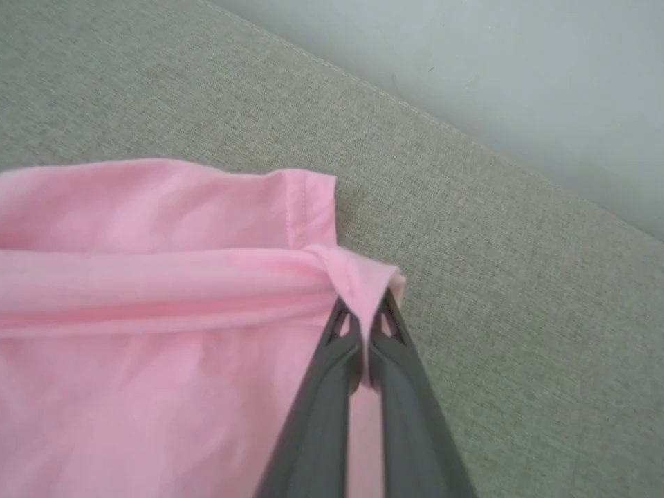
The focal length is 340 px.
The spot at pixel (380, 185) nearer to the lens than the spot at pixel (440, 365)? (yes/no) No.
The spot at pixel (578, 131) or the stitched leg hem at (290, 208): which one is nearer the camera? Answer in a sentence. Looking at the spot at pixel (578, 131) and the stitched leg hem at (290, 208), the camera sits closer to the stitched leg hem at (290, 208).
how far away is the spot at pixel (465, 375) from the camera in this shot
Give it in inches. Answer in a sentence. From the lens, the spot at pixel (465, 375) is about 5.5 inches away.
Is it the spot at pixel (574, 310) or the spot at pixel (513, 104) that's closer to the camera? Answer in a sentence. Looking at the spot at pixel (574, 310) and the spot at pixel (513, 104), the camera sits closer to the spot at pixel (574, 310).
